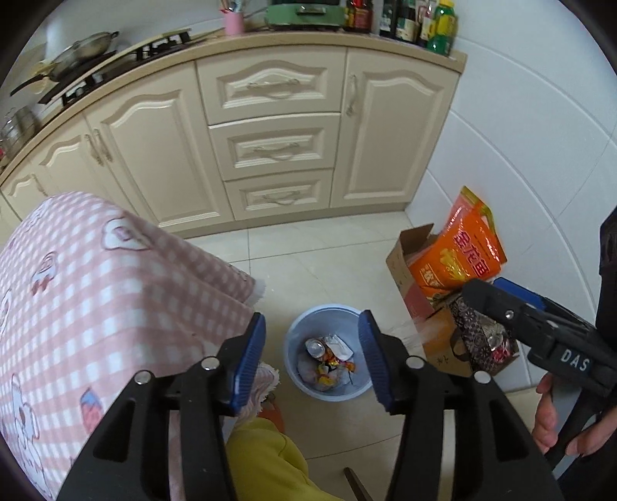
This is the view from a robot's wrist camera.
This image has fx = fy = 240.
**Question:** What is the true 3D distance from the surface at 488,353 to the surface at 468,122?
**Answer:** 716 millimeters

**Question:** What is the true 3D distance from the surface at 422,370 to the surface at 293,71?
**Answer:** 687 millimeters

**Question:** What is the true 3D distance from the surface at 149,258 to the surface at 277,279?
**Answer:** 762 millimeters

